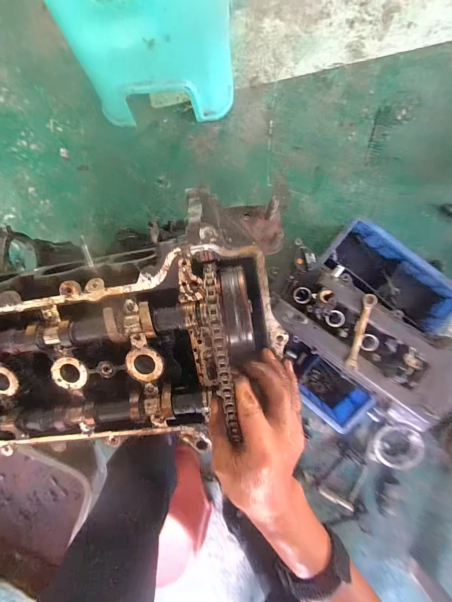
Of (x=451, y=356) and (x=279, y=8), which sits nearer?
(x=451, y=356)

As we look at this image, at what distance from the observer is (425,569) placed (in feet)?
2.74

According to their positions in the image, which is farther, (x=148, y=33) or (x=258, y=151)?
(x=258, y=151)

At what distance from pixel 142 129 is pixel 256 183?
368mm

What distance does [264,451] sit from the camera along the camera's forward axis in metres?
0.25

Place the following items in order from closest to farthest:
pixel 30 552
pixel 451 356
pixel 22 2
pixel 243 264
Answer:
pixel 243 264
pixel 451 356
pixel 22 2
pixel 30 552

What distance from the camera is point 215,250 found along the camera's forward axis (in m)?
0.27

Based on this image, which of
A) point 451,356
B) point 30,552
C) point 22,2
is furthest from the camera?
point 30,552

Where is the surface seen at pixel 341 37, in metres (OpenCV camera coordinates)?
(0.297, -0.695, 0.767)

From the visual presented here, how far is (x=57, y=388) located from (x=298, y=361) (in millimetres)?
630

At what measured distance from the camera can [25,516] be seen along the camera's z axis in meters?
0.89

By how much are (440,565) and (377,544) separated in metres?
0.17

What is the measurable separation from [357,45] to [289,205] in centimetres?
42.3

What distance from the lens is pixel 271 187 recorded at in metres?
0.90

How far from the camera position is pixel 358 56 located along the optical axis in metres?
0.78

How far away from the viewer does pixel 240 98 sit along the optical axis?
0.76 m

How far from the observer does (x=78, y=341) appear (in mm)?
287

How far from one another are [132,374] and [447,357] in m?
0.68

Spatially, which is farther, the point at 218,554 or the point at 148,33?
the point at 218,554

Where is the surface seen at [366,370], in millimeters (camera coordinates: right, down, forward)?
(304, 151, 659)

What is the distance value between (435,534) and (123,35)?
56.78 inches

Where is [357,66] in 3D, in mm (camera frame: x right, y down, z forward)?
(333, -607, 756)

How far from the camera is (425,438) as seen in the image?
0.79m
